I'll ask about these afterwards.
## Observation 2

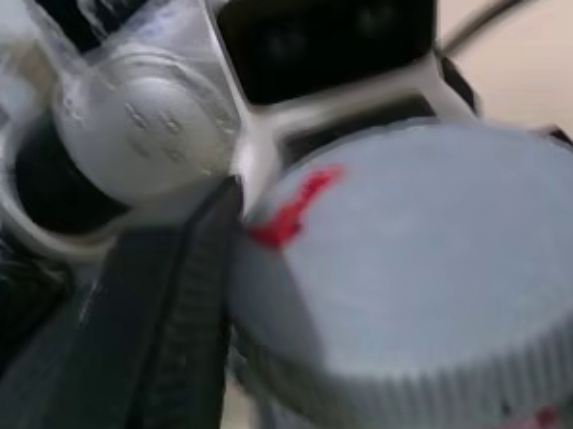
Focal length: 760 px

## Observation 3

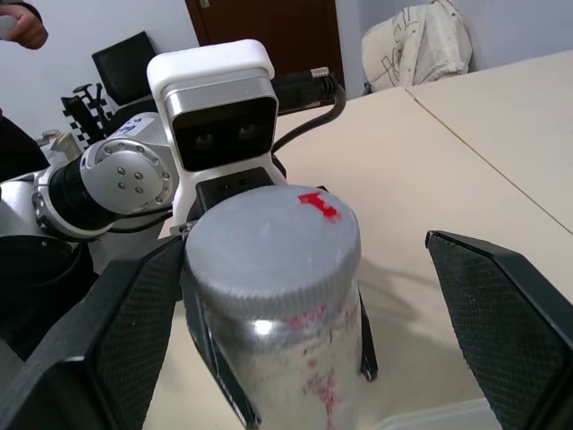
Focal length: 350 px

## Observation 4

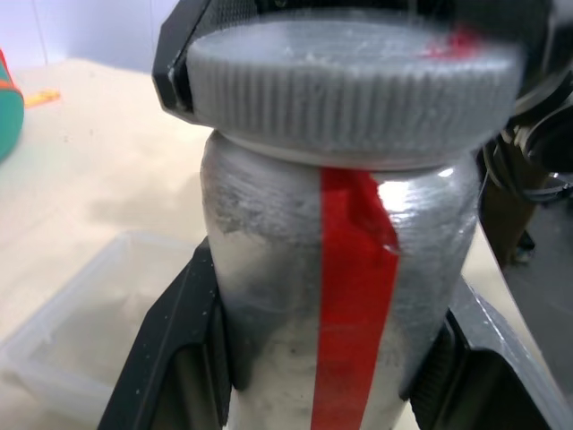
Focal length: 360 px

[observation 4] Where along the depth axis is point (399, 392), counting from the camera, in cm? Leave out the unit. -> 6.7
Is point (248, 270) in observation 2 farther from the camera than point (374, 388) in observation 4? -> Yes.
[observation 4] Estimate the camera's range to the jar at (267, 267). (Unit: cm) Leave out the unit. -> 5.5
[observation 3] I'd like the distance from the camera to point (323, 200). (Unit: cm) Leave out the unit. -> 10.3
